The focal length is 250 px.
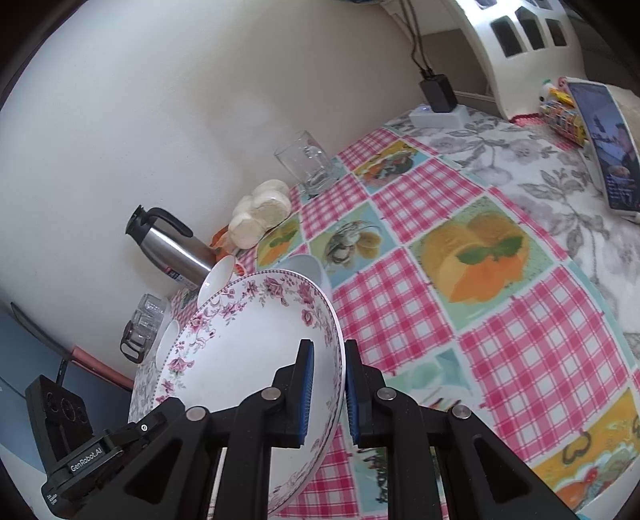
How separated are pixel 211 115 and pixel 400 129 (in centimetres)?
43.7

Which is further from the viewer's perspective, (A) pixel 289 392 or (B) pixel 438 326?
(B) pixel 438 326

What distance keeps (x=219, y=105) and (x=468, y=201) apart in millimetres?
561

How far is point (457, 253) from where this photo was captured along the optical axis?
8.50 inches

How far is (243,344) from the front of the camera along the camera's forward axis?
0.185m

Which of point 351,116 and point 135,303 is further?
point 135,303

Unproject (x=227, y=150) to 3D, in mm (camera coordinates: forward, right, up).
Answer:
(515, -242, 329)

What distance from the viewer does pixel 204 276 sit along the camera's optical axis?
1.878 feet

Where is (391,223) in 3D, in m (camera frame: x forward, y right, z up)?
(0.296, 0.084, 0.074)

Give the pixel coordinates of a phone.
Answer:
(608, 144)

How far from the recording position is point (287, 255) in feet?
1.345

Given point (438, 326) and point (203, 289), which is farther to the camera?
point (203, 289)

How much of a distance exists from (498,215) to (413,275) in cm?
11.6

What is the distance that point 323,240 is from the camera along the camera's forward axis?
365 millimetres

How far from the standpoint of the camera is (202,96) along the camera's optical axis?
15.82 inches

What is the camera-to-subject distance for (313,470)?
73 millimetres

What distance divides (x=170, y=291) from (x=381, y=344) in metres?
0.849

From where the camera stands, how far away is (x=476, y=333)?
0.553 feet
